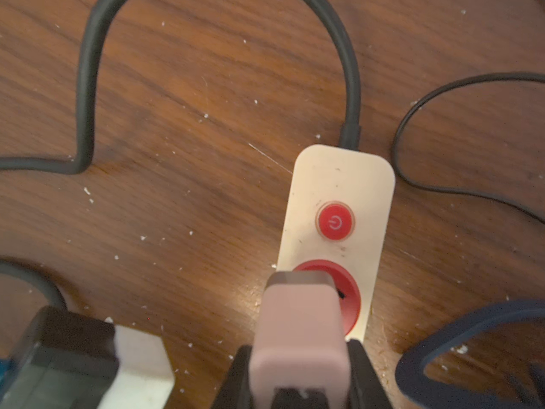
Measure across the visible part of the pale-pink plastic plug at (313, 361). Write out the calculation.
True size ≈ 2.4 cm
Endpoints: (250, 361), (349, 361)
Size in the image = 349 - 250 = 99 px
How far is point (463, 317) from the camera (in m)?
0.151
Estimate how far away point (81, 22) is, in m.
0.165
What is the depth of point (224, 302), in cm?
16.3
